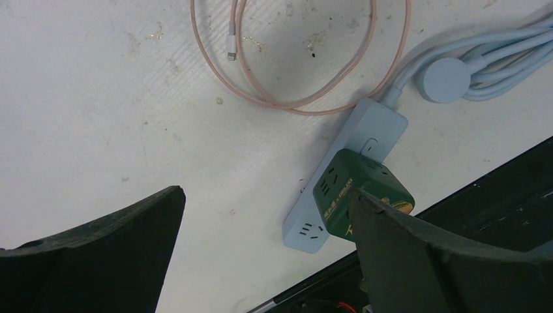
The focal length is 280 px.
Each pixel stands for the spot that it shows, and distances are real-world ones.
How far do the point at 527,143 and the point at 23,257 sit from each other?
0.388 metres

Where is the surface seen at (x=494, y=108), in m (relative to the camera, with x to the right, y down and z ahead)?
(0.213, -0.050, 0.271)

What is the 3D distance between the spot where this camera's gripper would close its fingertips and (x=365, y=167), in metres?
0.109

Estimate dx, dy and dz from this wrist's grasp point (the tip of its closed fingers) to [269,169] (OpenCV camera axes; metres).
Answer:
(0.000, -0.006, 0.148)

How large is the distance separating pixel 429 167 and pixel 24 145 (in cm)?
41.8

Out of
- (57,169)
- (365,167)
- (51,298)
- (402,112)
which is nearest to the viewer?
(51,298)

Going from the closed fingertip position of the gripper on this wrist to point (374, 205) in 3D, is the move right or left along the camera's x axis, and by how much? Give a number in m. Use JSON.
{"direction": "right", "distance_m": 0.044}

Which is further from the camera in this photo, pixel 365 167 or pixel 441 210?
pixel 441 210

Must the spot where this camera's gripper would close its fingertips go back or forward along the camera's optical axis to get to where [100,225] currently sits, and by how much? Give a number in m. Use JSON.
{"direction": "back", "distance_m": 0.058}

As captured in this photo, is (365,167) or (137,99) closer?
(365,167)

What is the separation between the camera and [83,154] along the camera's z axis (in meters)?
0.288

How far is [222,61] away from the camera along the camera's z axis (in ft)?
0.821

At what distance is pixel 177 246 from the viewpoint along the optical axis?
0.341 metres

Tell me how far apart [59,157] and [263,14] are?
250 mm

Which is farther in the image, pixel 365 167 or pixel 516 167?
pixel 516 167

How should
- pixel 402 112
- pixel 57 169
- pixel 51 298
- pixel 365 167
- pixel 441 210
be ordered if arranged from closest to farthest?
1. pixel 51 298
2. pixel 365 167
3. pixel 402 112
4. pixel 57 169
5. pixel 441 210

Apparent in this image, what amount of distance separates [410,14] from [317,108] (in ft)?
0.358

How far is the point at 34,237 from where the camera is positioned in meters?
0.334

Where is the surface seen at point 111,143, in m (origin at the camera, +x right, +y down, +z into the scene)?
(-0.165, -0.017, 0.283)

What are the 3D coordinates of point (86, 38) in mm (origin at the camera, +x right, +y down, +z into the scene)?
(-163, -105, 241)

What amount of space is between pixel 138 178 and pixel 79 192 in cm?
7.0

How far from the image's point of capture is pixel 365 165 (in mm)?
230

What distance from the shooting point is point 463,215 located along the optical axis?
32.3cm

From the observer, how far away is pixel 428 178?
304mm

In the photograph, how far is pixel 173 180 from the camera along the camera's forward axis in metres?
0.302

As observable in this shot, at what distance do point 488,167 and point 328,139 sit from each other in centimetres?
17.8

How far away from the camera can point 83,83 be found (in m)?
0.257
